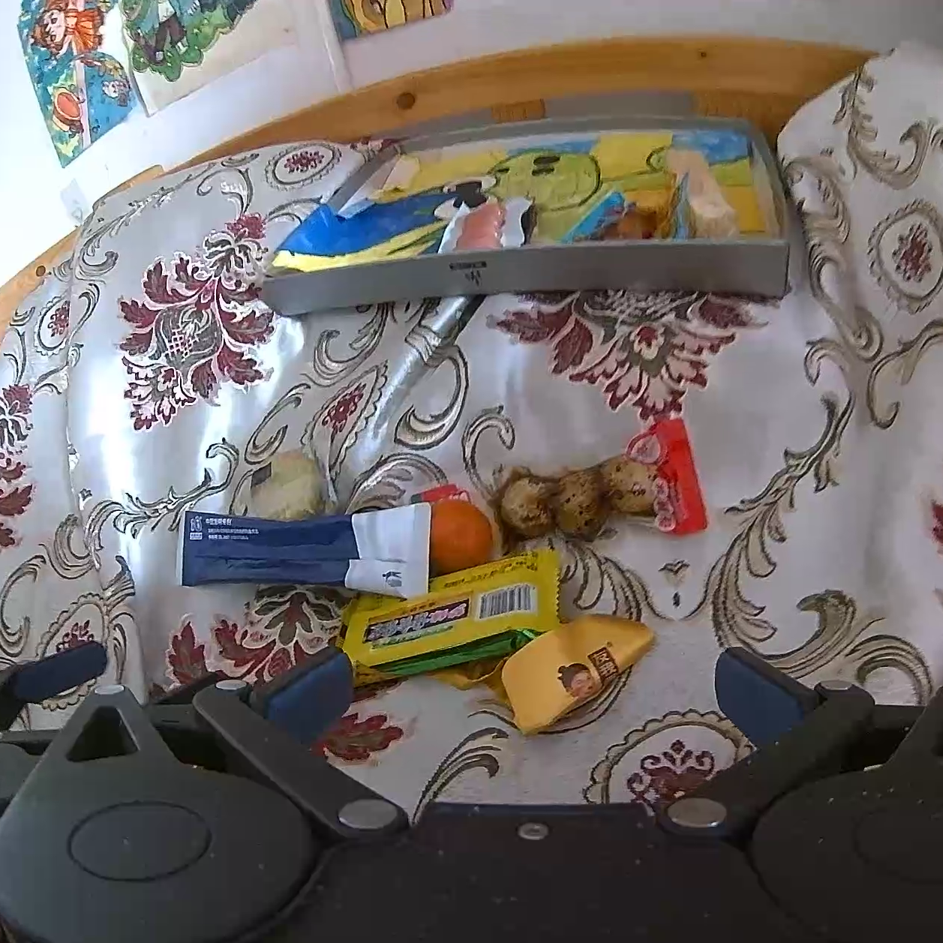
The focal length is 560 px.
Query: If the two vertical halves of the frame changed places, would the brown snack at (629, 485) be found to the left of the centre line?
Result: yes
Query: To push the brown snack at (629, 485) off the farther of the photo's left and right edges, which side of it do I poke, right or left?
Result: right
